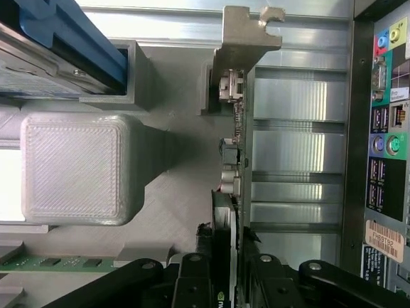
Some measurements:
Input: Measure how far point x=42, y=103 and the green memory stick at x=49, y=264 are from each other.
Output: about 11.4 cm
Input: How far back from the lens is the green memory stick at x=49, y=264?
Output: about 19.6 cm
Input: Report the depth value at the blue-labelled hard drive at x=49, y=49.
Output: about 9.2 cm
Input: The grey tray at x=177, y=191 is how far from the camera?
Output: about 21.1 cm
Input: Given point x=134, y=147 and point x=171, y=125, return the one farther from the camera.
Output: point x=171, y=125
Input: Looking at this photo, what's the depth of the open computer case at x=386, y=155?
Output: about 17.7 cm
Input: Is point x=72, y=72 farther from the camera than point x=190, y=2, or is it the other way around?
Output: point x=190, y=2
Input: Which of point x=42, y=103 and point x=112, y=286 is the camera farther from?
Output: point x=42, y=103
